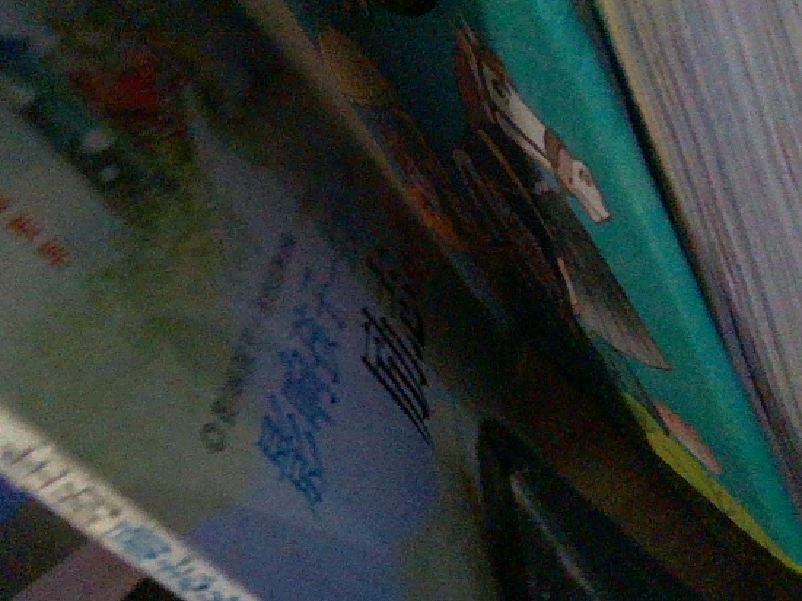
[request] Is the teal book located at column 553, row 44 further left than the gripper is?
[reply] No
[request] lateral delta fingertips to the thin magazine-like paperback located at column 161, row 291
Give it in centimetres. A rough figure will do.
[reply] About 3 cm to the left, I think.
